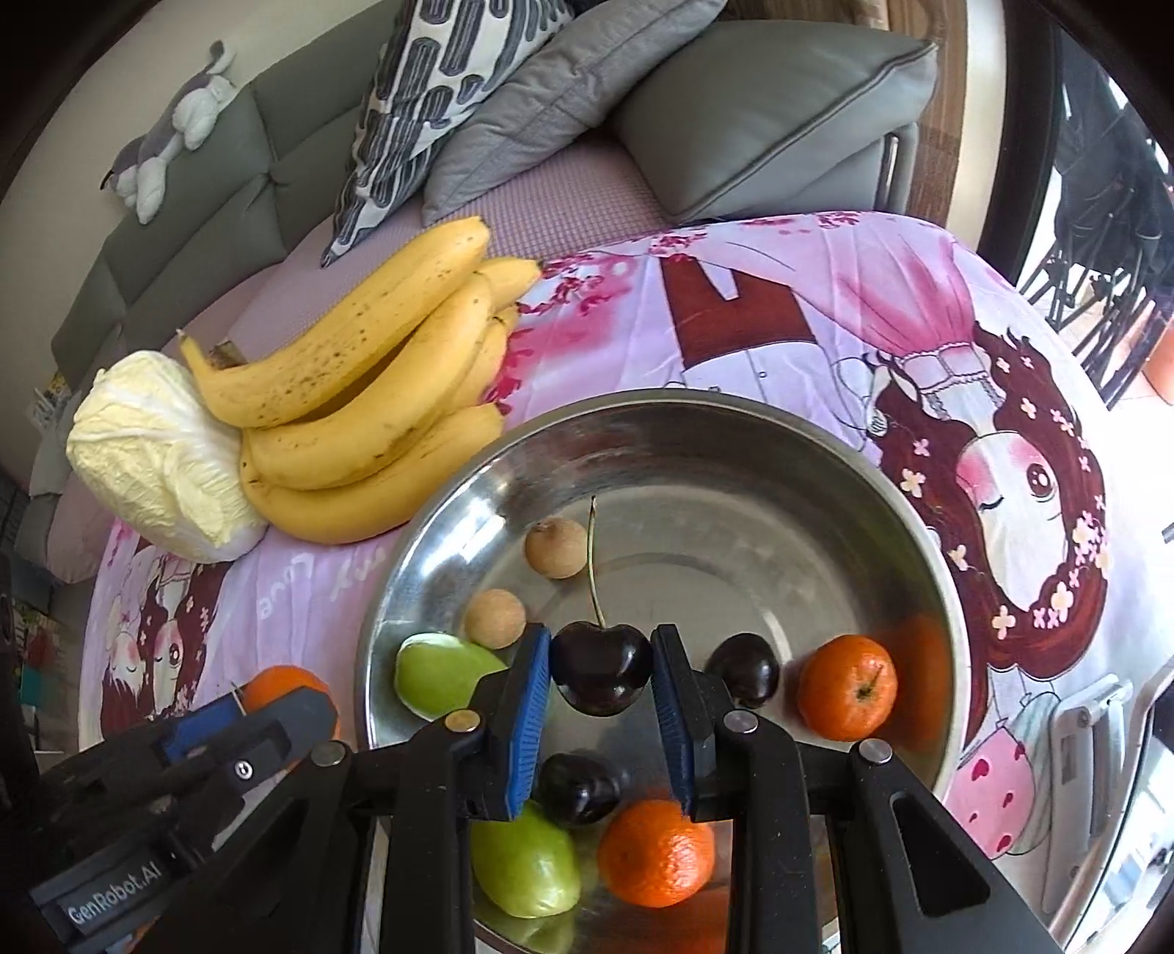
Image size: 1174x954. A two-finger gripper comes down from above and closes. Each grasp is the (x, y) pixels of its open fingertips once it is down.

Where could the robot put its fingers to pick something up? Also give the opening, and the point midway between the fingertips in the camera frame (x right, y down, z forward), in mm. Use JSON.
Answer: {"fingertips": [[561, 605], [564, 511]], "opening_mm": 43, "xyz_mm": [-14, 17, 193]}

